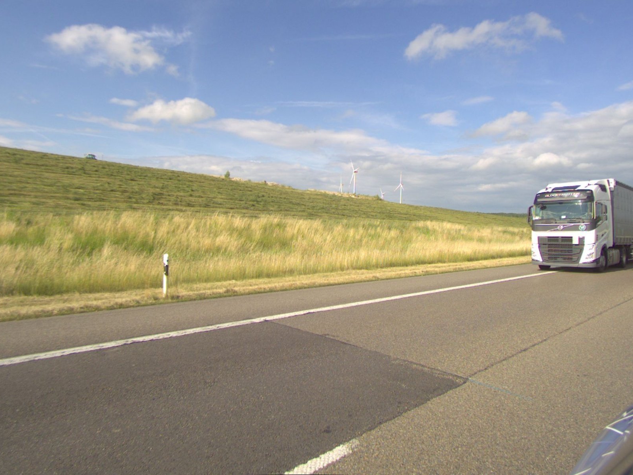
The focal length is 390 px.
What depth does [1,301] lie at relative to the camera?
28.5 ft

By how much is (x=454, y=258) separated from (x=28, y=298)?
2062cm

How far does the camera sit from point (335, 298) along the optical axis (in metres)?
9.30

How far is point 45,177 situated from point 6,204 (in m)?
15.9

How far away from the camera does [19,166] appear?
1673 inches

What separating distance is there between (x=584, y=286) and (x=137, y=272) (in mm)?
13136

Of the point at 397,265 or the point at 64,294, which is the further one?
the point at 397,265

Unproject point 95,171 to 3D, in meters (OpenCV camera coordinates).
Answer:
(-29.08, -8.35, 50.67)

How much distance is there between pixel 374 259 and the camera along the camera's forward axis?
18861 millimetres

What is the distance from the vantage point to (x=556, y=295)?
9880mm

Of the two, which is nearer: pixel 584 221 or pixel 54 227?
pixel 584 221

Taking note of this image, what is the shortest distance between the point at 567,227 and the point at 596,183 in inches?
81.2

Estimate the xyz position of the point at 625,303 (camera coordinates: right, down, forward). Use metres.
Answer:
(6.66, 1.37, 8.75)

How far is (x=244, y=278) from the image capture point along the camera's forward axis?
1360 centimetres

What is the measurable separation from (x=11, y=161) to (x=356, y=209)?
47171 millimetres

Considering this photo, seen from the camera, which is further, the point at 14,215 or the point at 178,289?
the point at 14,215

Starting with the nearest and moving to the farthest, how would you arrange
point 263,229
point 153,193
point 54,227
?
point 54,227, point 263,229, point 153,193

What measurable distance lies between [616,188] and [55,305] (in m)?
21.4

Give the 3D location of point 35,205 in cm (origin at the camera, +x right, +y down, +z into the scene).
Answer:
(-1903, -208, 2595)

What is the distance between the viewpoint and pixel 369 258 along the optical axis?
62.2ft

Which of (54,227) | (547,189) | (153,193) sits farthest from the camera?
(153,193)

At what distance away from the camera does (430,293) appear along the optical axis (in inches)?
396

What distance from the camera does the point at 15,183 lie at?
1247 inches
